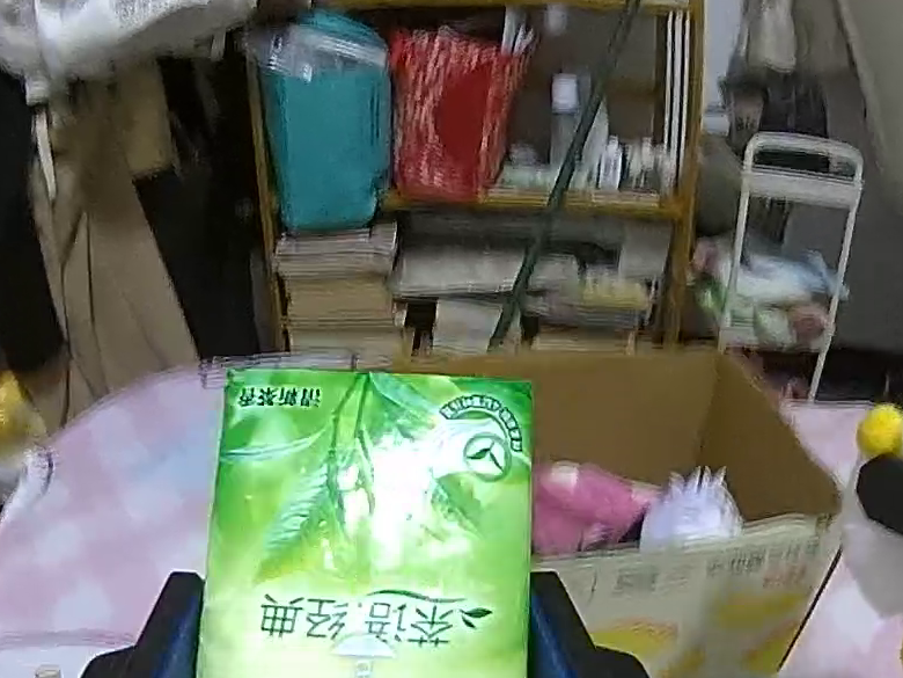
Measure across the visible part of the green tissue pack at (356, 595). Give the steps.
True span ≈ 4.8 cm
Opposite edges: (207, 586), (528, 607)
Apparent span = √((528 - 207)² + (607 - 586)²) = 322 px
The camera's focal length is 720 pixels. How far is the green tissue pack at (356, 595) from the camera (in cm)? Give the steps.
Depth = focal length · true span / apparent span = 720 · 4.8 / 322 = 10.7 cm
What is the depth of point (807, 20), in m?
0.93
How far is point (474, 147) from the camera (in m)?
1.02
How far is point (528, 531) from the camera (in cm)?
10.7
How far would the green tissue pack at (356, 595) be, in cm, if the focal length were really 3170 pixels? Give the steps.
Depth = focal length · true span / apparent span = 3170 · 4.8 / 322 = 47.3 cm
